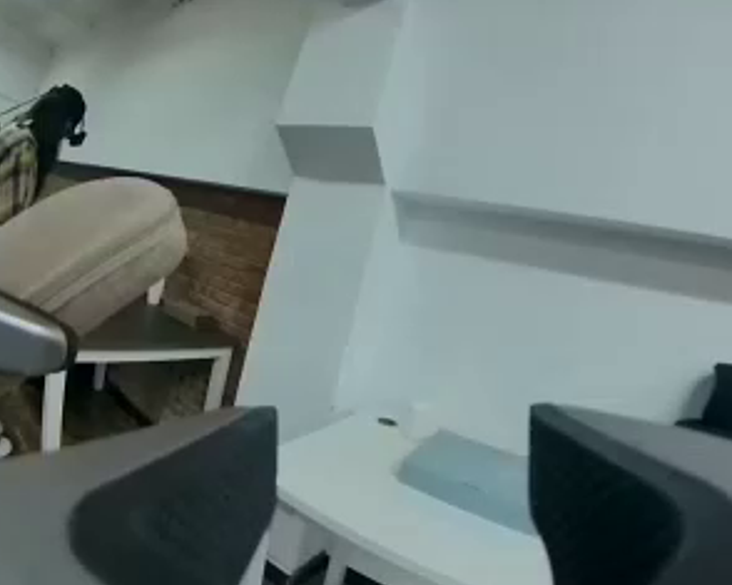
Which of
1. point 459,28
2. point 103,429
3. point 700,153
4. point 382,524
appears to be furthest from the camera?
point 103,429

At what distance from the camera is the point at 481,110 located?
108.1 centimetres

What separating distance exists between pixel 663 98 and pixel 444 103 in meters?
0.704

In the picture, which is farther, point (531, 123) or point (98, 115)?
point (98, 115)

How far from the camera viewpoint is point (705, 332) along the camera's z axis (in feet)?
2.926

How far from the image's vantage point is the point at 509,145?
103.5 centimetres

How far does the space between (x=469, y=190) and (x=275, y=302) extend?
78.6 centimetres

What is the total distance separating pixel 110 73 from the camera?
8.488 feet

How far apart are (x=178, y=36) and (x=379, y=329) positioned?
97.34 inches

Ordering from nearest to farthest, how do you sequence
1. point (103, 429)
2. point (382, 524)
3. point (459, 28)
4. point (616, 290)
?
1. point (382, 524)
2. point (616, 290)
3. point (459, 28)
4. point (103, 429)

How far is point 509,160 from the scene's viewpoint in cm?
103.4

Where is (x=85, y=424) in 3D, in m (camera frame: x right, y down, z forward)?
(-1.481, 0.750, 1.770)

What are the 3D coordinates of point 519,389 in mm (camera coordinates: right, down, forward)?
(477, 318, 1142)

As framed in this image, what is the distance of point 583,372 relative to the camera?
105.7 cm

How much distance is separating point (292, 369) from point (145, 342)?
586mm

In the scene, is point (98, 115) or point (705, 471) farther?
point (98, 115)

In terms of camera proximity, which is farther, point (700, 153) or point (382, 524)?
point (700, 153)

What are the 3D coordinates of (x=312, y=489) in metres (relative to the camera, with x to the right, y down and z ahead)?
(-0.110, 0.401, 0.743)

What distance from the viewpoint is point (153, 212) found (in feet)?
0.615

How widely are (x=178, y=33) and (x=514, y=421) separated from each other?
3.027 m

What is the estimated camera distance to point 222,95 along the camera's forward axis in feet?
5.776

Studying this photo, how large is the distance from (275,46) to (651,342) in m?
2.051

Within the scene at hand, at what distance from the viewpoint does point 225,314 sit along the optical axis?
1753 mm
